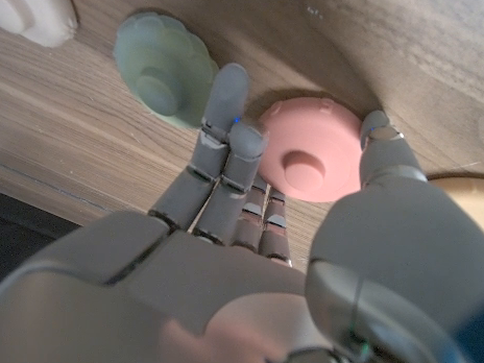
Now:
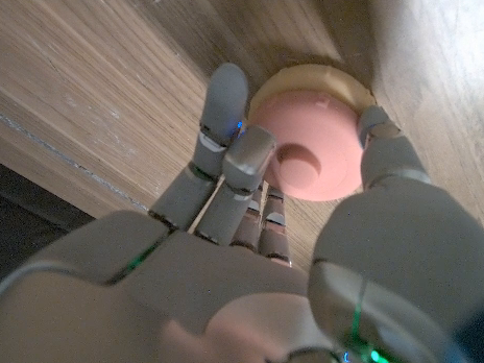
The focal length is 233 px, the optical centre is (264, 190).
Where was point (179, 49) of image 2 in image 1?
hidden
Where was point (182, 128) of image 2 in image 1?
[299, 225]
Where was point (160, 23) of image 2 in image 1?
hidden
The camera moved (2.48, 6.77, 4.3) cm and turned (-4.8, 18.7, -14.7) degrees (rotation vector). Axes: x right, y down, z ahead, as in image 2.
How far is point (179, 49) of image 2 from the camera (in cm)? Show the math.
Match in image 1: hidden, so can't triangulate
Depth by eye ~ 16.1 cm
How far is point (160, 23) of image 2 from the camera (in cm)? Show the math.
Match in image 1: hidden, so can't triangulate
Depth by eye ~ 15.2 cm
